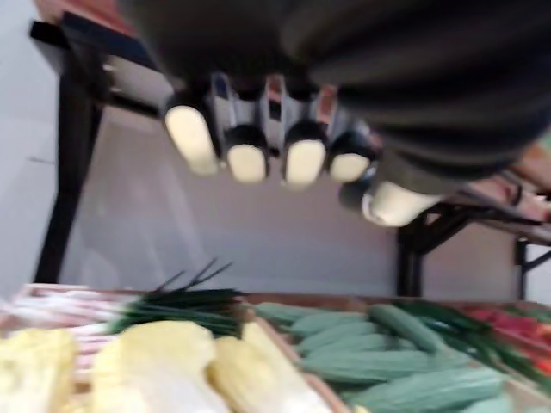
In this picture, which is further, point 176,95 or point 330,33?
point 176,95

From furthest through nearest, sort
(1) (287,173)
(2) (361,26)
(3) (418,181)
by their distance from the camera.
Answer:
1. (1) (287,173)
2. (3) (418,181)
3. (2) (361,26)

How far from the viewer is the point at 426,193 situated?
0.086m

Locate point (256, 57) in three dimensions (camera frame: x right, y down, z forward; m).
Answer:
(-0.007, -0.038, 0.064)

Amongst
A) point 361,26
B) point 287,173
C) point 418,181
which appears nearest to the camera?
point 361,26

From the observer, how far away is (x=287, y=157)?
4.17 inches

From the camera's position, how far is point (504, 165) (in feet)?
0.202

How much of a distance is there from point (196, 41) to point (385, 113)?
1.85 inches

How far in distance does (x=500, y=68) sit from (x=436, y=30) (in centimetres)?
1.3

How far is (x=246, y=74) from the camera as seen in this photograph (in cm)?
7.1

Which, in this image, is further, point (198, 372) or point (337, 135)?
point (198, 372)

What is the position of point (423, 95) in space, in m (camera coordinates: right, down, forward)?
(0.027, -0.023, 0.050)

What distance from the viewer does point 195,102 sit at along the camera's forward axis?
8.7cm

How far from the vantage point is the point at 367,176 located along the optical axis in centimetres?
11.7

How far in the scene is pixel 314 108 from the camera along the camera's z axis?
3.85 inches

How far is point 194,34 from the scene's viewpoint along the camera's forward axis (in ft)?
0.194

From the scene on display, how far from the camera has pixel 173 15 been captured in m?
0.054

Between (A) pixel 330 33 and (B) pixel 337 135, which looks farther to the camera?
(B) pixel 337 135

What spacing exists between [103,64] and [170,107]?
21.7cm

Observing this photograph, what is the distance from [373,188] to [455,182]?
40mm

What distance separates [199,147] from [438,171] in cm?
8.2

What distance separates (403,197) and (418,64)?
0.192 feet

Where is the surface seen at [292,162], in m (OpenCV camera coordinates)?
(0.004, -0.022, 0.111)
